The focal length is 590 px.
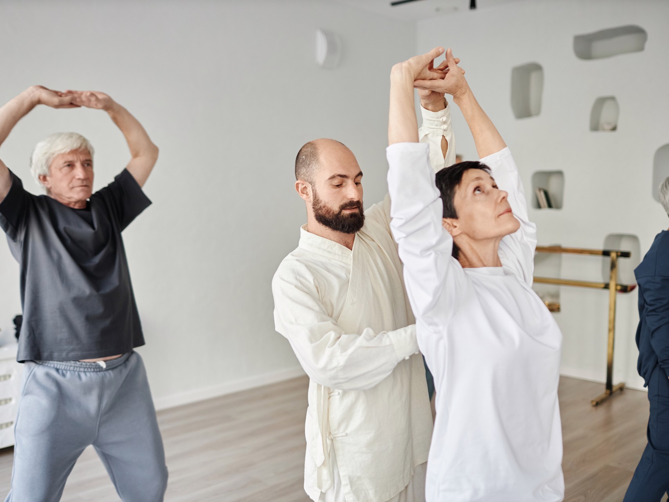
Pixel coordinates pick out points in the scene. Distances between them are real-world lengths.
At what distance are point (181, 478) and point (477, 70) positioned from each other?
4.02 metres

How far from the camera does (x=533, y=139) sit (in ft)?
15.9

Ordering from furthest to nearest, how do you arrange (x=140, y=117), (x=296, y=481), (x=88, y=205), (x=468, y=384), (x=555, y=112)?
(x=555, y=112), (x=140, y=117), (x=296, y=481), (x=88, y=205), (x=468, y=384)

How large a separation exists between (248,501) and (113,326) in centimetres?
118

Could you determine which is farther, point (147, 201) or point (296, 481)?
point (296, 481)

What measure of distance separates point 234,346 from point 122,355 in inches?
96.6

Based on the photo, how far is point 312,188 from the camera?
1.53 meters

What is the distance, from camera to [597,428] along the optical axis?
3.50m

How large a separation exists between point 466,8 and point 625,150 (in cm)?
188

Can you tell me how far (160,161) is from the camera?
403 centimetres

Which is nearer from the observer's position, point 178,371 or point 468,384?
point 468,384

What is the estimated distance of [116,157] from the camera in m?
3.85

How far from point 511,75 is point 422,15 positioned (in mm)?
1108

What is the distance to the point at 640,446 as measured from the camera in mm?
3224

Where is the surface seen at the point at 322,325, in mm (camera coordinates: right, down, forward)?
(-27, 164, 1316)

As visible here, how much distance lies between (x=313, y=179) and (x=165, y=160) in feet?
9.17

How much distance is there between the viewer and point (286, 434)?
139 inches

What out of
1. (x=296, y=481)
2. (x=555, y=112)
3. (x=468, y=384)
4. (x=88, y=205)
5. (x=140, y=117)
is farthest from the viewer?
(x=555, y=112)

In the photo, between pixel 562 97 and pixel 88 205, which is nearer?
pixel 88 205

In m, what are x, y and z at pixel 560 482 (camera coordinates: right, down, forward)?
(0.49, 0.50, 1.29)

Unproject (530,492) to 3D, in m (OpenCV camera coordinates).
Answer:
(0.40, 0.49, 1.21)

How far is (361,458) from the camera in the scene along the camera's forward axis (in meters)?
1.40

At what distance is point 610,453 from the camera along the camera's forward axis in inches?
123
